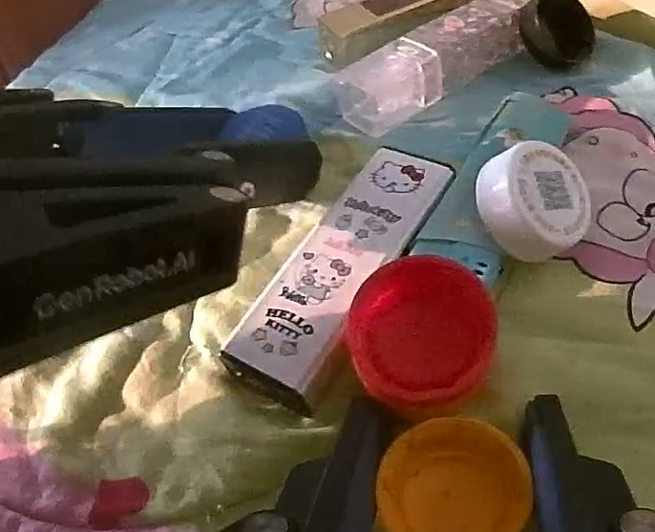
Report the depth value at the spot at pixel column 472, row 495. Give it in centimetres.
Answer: The spot at pixel column 472, row 495 appears at a camera distance of 10.5 cm.
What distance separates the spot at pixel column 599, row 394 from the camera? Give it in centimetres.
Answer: The spot at pixel column 599, row 394 is at a depth of 12.0 cm.
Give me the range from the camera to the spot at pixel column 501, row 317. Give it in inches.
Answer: In camera coordinates, the spot at pixel column 501, row 317 has a depth of 5.4 in.
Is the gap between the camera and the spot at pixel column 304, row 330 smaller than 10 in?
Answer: yes
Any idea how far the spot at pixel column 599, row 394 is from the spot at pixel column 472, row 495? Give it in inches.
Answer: The segment joining the spot at pixel column 599, row 394 and the spot at pixel column 472, row 495 has a length of 1.6 in.
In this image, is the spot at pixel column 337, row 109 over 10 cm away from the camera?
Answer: yes
